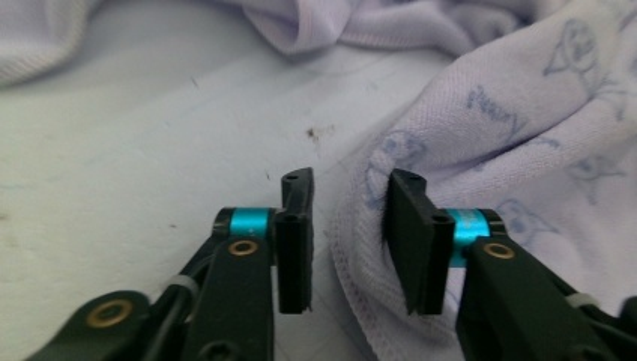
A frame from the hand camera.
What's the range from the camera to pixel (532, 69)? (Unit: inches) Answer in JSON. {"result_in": 5}
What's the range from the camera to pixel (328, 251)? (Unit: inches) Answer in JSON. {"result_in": 4}
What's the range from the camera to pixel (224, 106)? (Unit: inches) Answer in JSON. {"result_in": 6}
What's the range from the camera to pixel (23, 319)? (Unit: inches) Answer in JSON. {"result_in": 4}
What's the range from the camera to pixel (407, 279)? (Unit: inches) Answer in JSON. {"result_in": 3}
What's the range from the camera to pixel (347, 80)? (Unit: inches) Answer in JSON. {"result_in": 6}
